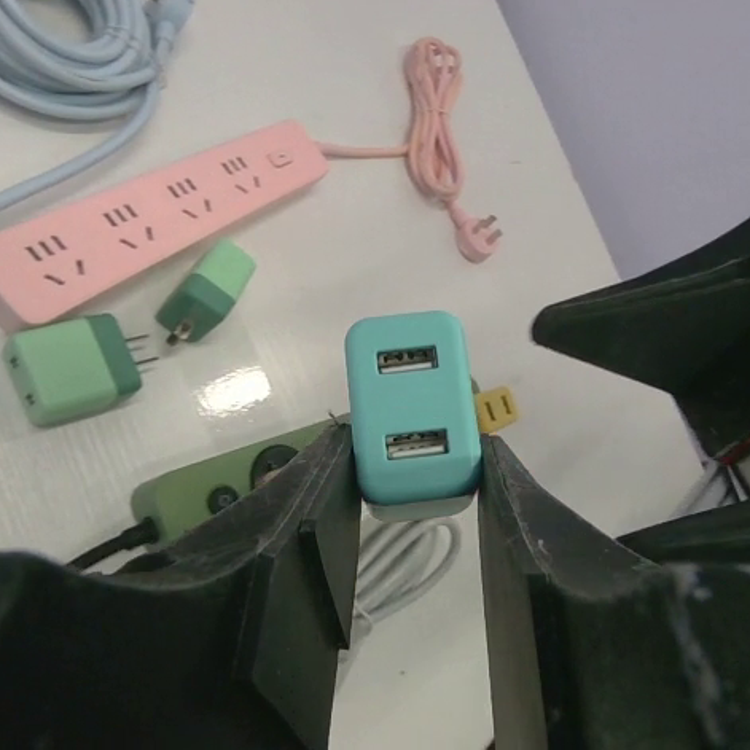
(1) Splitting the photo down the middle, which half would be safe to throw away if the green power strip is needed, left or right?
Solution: Right
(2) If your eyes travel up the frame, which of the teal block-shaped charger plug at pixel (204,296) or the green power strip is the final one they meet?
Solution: The teal block-shaped charger plug
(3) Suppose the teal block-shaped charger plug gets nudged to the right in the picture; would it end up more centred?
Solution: Yes
